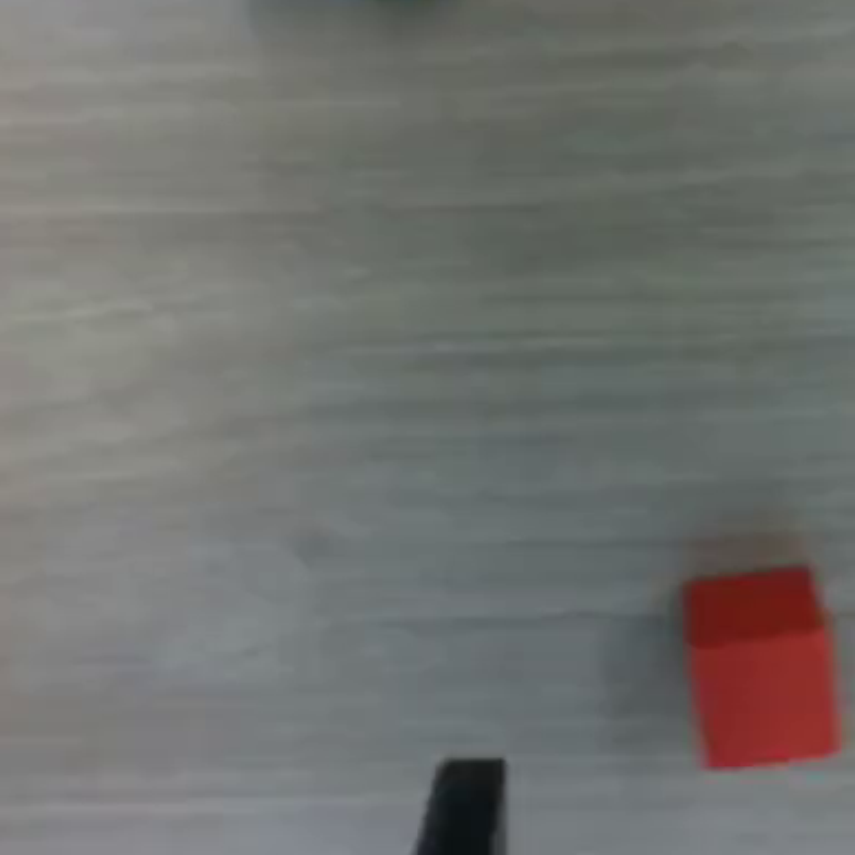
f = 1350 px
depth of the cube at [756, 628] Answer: 0.240 meters.
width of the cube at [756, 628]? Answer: 0.025 meters.
